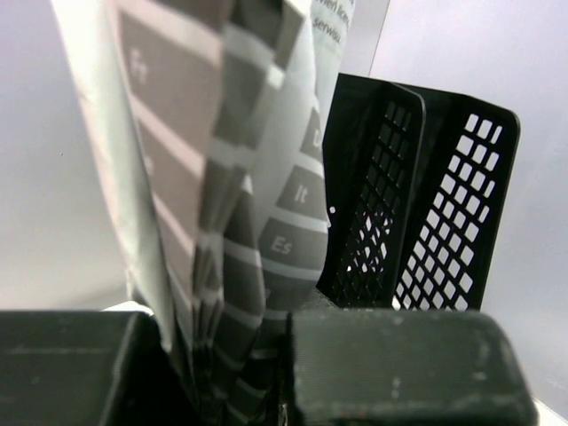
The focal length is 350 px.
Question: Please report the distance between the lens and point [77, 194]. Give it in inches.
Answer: Roughly 12.9 inches from the viewpoint.

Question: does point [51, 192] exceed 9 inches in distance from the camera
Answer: Yep.

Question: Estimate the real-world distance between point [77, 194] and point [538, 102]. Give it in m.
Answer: Roughly 0.472 meters in a straight line.

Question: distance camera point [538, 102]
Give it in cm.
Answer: Approximately 35.9 centimeters.

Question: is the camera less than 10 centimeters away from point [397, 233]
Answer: Nope.

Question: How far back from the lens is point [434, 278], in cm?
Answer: That's 35.9 centimeters.

